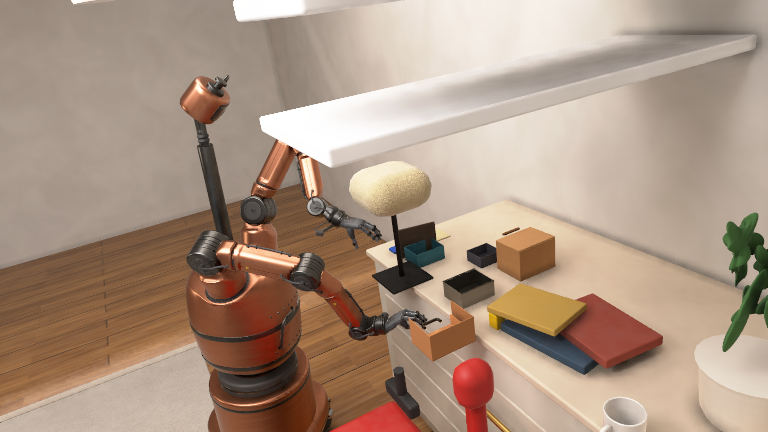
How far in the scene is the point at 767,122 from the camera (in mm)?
1467

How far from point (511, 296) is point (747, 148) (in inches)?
31.96

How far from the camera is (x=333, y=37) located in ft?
12.82

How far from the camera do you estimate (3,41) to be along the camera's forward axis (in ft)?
14.07

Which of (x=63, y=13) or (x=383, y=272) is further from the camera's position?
(x=63, y=13)

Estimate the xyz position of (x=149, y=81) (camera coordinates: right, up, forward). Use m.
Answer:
(-2.180, 1.250, 4.872)

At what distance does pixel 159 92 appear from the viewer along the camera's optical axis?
493.7 cm

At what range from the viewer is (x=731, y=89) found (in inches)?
60.07

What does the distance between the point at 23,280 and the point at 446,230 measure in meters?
3.95

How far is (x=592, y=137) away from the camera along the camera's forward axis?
2.03 metres

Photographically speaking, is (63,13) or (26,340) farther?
(63,13)

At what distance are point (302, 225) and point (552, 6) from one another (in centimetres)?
316.6

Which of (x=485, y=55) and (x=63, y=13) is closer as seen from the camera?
(x=485, y=55)

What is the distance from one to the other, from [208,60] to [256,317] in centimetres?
396.7

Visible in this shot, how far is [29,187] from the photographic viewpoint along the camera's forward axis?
4.66 meters

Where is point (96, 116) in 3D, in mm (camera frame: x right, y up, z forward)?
(-2606, 902, 4750)

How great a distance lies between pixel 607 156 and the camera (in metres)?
1.99

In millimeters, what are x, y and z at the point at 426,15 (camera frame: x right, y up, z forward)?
(224, 1059, 2768)

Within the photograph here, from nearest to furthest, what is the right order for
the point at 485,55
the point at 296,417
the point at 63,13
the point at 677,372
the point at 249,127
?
the point at 677,372 → the point at 296,417 → the point at 485,55 → the point at 63,13 → the point at 249,127

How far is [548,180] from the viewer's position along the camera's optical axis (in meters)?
2.32

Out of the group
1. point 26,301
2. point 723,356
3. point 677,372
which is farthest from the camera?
point 26,301

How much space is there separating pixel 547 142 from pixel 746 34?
0.88 m

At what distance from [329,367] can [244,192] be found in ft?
10.50
